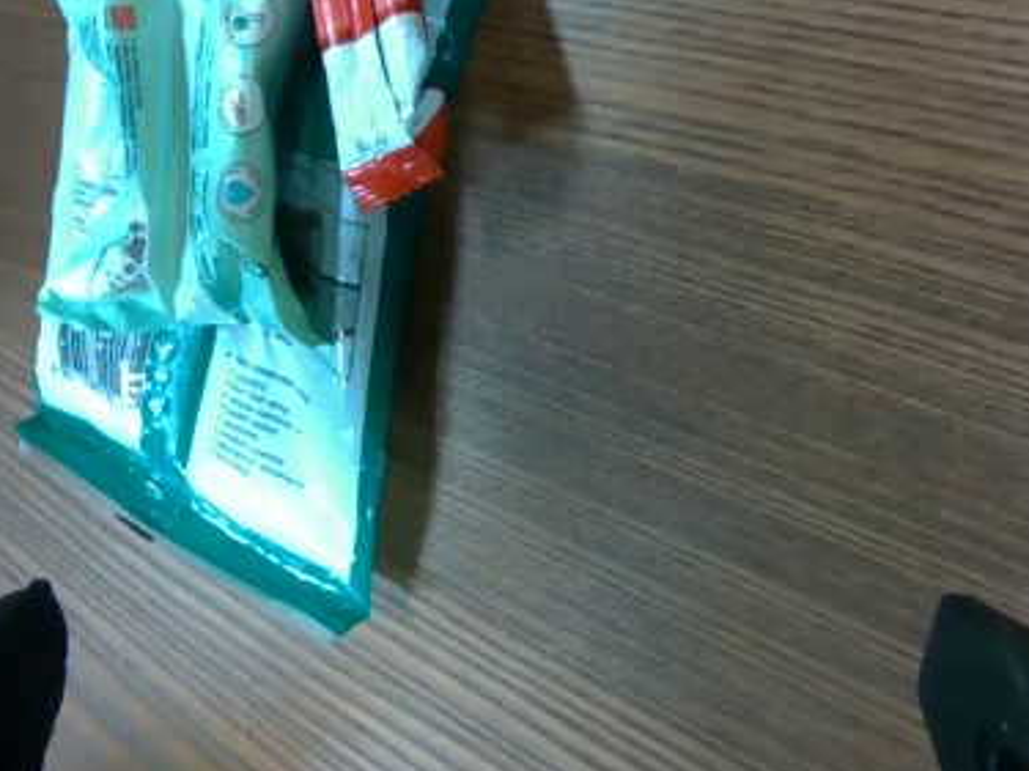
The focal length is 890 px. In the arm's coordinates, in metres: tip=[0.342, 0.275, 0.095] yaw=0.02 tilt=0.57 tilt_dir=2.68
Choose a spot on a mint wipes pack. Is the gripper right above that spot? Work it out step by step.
Mint wipes pack: pixel (223, 289)
Where the gripper would land: (748, 404)
Offset right in the image ≈ -0.117 m
Offset up in the image ≈ 0.019 m
Image right, in the arm's axes = (cos(yaw), sin(yaw)) = (cos(0.02), sin(0.02)) = (1.000, 0.020)
Image up, in the arm's axes = (-sin(yaw), cos(yaw)) = (-0.020, 1.000)
Move = offset right × image right + offset up × image up = -0.117 × (1.000, 0.020) + 0.019 × (-0.020, 1.000) = (-0.117, 0.017) m
Target = tip + move = (0.342, 0.275) + (-0.117, 0.017) = (0.225, 0.292) m
Distance to move = √((-0.117)² + 0.017²) = 0.118 m
Lined up (within 0.02 m)? 0.118 ≥ 0.02, so no
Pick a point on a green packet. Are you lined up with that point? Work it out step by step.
Green packet: pixel (218, 423)
Where the gripper would land: (748, 404)
Offset right in the image ≈ -0.144 m
Offset up in the image ≈ -0.024 m
Image right, in the arm's axes = (cos(yaw), sin(yaw)) = (cos(0.02), sin(0.02)) = (1.000, 0.020)
Image up, in the arm's axes = (-sin(yaw), cos(yaw)) = (-0.020, 1.000)
Move = offset right × image right + offset up × image up = -0.144 × (1.000, 0.020) + (-0.024) × (-0.020, 1.000) = (-0.144, -0.027) m
Target = tip + move = (0.342, 0.275) + (-0.144, -0.027) = (0.198, 0.248) m
Distance to move = √((-0.144)² + (-0.027)²) = 0.147 m
Lined up (within 0.02 m)? 0.147 ≥ 0.02, so no
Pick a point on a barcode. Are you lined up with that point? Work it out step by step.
Barcode: pixel (102, 358)
Where the gripper would land: (748, 404)
Offset right in the image ≈ -0.187 m
Offset up in the image ≈ -0.010 m (as if seen from straight overhead; perspective puts the point's pixel above the landing spot)
Image right, in the arm's axes = (cos(yaw), sin(yaw)) = (cos(0.02), sin(0.02)) = (1.000, 0.020)
Image up, in the arm's axes = (-sin(yaw), cos(yaw)) = (-0.020, 1.000)
Move = offset right × image right + offset up × image up = -0.187 × (1.000, 0.020) + (-0.010) × (-0.020, 1.000) = (-0.187, -0.014) m
Target = tip + move = (0.342, 0.275) + (-0.187, -0.014) = (0.155, 0.261) m
Distance to move = √((-0.187)² + (-0.014)²) = 0.188 m
Lined up (within 0.02 m)? 0.188 ≥ 0.02, so no
